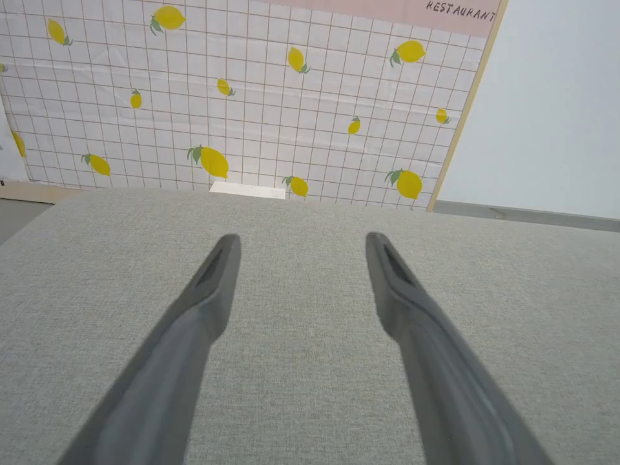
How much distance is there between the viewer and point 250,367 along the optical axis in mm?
223

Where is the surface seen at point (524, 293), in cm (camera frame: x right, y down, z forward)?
(21.7, 6.2, 33.4)

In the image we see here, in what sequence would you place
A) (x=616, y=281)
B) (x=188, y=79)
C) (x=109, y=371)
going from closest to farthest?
1. (x=109, y=371)
2. (x=616, y=281)
3. (x=188, y=79)

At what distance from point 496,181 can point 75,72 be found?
4.565ft

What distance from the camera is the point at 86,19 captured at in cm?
69.5

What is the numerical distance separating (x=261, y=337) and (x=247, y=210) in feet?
0.671

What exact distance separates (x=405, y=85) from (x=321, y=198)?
0.387 meters

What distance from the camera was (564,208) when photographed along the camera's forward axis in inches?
50.86

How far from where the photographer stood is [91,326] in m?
0.233

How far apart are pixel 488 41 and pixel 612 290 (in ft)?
2.290

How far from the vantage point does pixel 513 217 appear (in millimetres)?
1312

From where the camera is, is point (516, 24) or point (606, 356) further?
point (516, 24)

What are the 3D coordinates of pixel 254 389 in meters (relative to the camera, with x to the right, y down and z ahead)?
(-0.037, 0.104, 0.211)

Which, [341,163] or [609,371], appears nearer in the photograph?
[609,371]

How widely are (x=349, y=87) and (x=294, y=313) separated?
28.62 inches

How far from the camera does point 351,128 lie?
0.887 meters

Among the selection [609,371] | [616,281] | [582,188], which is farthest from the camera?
[582,188]

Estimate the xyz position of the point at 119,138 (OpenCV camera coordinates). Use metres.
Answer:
(-0.545, -0.269, 0.863)

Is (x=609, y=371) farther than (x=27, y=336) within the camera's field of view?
Yes

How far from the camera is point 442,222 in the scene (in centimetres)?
45.5

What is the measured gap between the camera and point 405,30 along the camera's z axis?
0.766 metres

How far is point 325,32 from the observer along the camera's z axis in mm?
756

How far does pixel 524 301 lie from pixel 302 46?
0.728m
